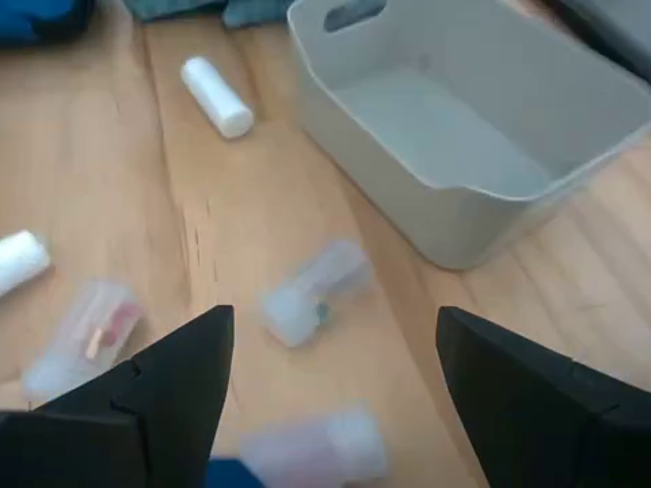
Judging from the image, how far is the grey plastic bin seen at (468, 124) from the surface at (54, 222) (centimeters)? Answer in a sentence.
Going straight from the grey plastic bin seen at (468, 124) to the surface at (54, 222) covers 30.5 cm.
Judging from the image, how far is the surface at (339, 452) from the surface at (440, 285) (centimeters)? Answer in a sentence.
Going straight from the surface at (339, 452) to the surface at (440, 285) covers 11.9 cm.
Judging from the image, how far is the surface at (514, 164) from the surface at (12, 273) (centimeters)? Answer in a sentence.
Going straight from the surface at (514, 164) to the surface at (12, 273) covers 33.5 cm.
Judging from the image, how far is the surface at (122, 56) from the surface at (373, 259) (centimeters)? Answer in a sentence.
Going straight from the surface at (122, 56) to the surface at (373, 259) covers 28.1 cm.
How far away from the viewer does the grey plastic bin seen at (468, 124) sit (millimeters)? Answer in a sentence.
The range from the camera to the grey plastic bin seen at (468, 124) is 348 mm.
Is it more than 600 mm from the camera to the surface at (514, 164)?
No.
